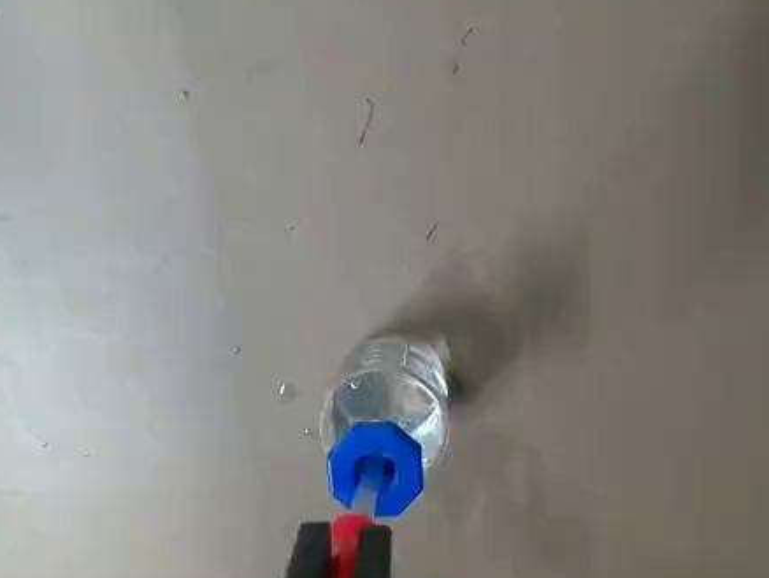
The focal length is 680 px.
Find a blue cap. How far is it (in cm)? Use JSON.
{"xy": [376, 443], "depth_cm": 24.3}
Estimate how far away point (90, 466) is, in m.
0.374
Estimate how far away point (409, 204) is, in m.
0.327
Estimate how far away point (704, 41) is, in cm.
30.1
